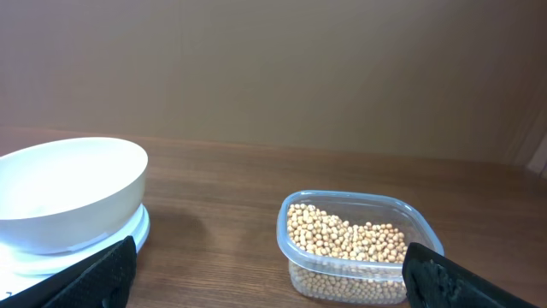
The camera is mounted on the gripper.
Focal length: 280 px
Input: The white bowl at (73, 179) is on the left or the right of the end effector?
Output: Left.
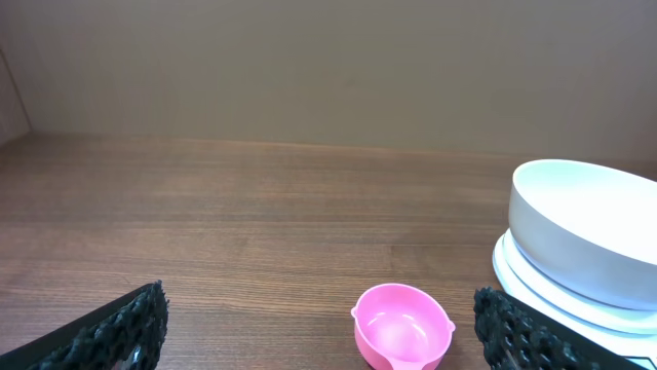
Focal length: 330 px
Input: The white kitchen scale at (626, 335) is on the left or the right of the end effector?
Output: Right.
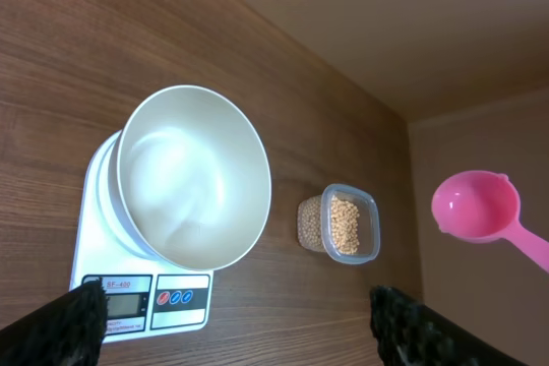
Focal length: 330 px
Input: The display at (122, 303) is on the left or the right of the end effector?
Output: Left.
